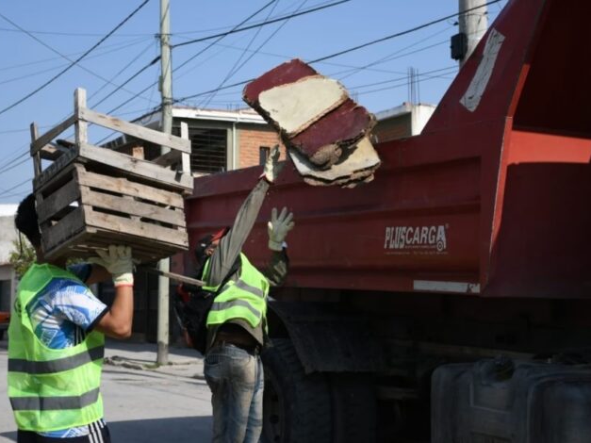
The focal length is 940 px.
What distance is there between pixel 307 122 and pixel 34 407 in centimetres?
247

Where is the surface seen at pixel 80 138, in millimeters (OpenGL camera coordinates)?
(-923, 358, -4050)

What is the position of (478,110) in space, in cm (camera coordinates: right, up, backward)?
(93, 56, -477)

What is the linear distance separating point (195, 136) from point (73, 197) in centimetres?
2281

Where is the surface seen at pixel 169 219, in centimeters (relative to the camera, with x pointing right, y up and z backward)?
(-57, 1, -429)

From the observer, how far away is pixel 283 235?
243 inches

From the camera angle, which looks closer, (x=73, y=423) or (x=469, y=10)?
(x=73, y=423)

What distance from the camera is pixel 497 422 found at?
159 inches

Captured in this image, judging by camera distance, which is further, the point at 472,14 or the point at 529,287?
the point at 472,14

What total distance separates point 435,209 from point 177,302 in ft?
6.83

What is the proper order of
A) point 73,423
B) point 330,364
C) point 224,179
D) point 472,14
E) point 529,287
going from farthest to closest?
point 472,14 > point 224,179 > point 330,364 > point 529,287 > point 73,423

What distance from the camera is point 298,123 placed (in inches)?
212

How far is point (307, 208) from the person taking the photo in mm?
6222

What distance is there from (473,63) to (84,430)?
2.82m

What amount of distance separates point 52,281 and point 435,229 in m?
2.19

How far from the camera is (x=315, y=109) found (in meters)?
5.40

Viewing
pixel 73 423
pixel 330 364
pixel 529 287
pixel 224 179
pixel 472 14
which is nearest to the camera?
pixel 73 423

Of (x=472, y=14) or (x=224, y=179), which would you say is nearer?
(x=224, y=179)

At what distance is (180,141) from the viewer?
4.58m

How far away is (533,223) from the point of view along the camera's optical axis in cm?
452

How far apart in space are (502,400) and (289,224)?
8.04ft

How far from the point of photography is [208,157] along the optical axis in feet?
88.6

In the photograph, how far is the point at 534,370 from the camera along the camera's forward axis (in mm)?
3981
